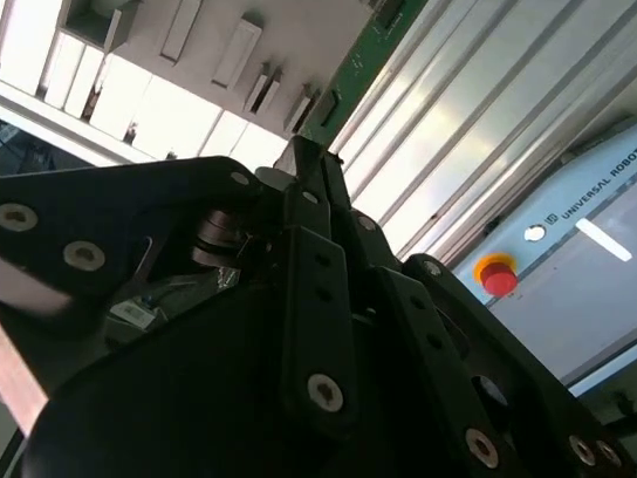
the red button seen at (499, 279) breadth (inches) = 1.1
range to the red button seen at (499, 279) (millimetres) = 402
